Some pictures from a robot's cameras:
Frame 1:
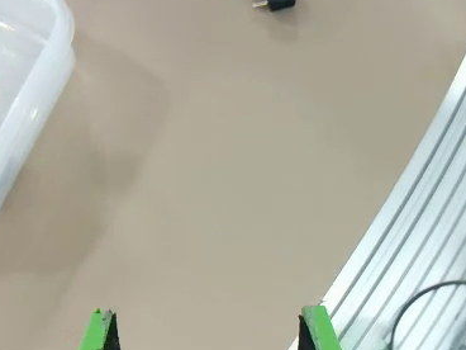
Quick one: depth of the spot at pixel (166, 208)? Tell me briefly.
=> Depth: 17.9 in.
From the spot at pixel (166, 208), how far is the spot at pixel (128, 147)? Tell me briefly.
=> About 2.9 in apart.
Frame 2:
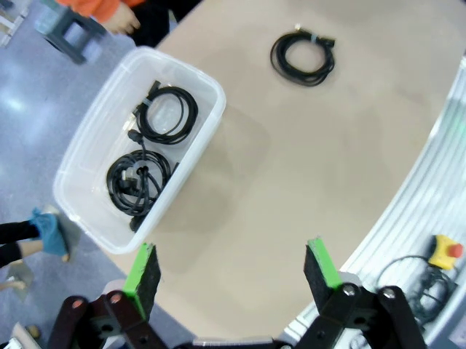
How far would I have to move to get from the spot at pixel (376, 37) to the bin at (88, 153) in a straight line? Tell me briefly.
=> roughly 26.3 in
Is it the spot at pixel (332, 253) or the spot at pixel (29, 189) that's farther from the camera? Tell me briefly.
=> The spot at pixel (29, 189) is deeper.
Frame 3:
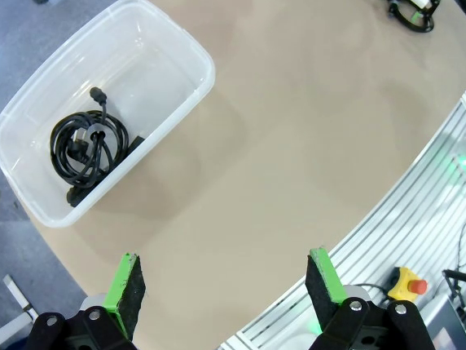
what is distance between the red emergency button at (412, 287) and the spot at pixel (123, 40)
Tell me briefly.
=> I'd say 32.0 in.
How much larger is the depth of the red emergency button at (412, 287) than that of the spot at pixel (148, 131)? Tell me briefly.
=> Estimated 4.5 in.
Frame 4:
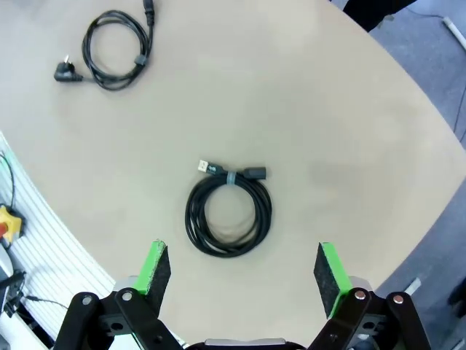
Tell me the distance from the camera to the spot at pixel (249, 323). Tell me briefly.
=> It's roughly 15.9 in from the lens.
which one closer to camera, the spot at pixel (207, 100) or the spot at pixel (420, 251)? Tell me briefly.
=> The spot at pixel (207, 100), I think.
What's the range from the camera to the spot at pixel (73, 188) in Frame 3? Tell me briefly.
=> 16.3 in or so.
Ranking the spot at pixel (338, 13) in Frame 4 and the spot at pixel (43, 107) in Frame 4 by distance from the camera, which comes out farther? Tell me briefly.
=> The spot at pixel (43, 107) in Frame 4, it's more distant.
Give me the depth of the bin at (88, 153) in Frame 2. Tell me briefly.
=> That's 18.2 in.
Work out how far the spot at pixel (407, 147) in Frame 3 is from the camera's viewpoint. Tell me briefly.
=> Somewhere near 20.9 in.
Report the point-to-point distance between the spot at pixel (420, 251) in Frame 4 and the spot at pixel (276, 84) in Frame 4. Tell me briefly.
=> Around 56.6 in.
